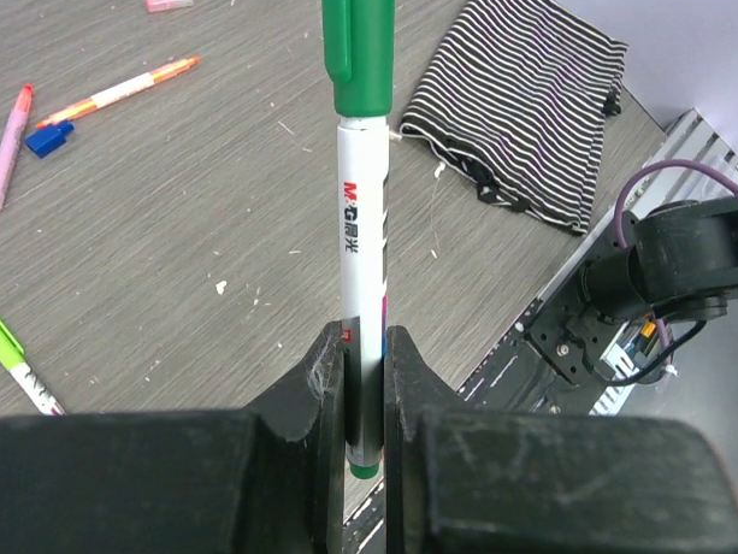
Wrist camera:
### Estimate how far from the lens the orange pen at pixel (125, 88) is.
The depth is 0.370 m.

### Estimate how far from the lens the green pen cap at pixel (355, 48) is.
The depth is 0.081 m.

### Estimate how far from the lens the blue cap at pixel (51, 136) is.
The depth is 0.338 m.

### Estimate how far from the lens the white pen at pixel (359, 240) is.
The depth is 0.098 m.

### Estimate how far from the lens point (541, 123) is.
The depth is 0.491 m.

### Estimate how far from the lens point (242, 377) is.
The depth is 0.346 m.

